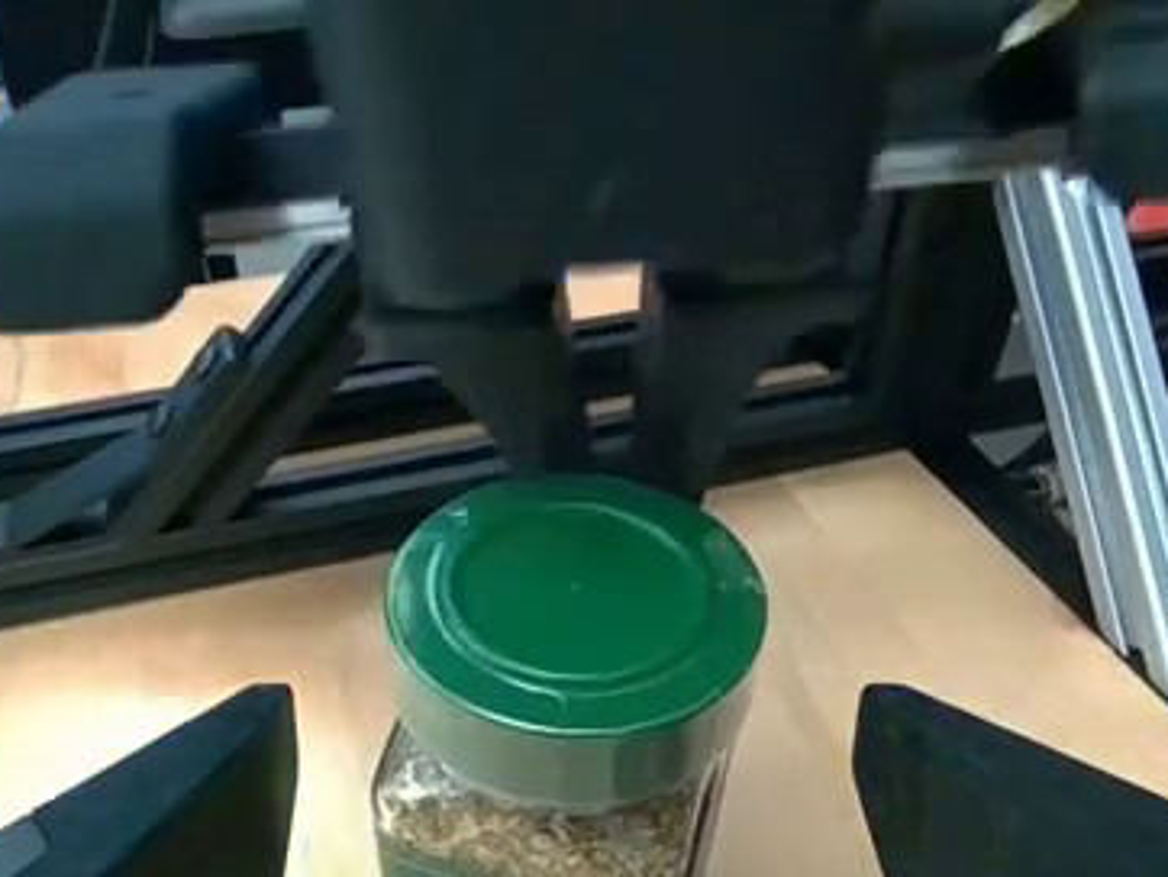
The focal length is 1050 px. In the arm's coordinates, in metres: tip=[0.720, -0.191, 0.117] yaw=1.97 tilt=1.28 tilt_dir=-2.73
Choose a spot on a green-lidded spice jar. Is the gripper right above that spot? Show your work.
Green-lidded spice jar: at (572, 778)
Where the gripper would land: (572, 780)
Error right in the picture ≈ 0.000 m
Error up in the picture ≈ -0.001 m
Picture right, in the arm's axes = (cos(yaw), sin(yaw)) = (cos(1.97), sin(1.97)) = (-0.389, 0.921)
Picture up, in the arm's axes = (-sin(yaw), cos(yaw)) = (-0.921, -0.389)
Move = error right · picture right + error up · picture up = 0.000 · (-0.389, 0.921) + (-0.001) · (-0.921, -0.389) = (0.001, 0.000) m
Target = tip + move = (0.720, -0.191) + (0.001, 0.000) = (0.721, -0.191) m
Distance to move = √(0.001² + 0.000²) = 0.001 m
Lined up (within 0.02 m)? 0.001 < 0.02, so yes
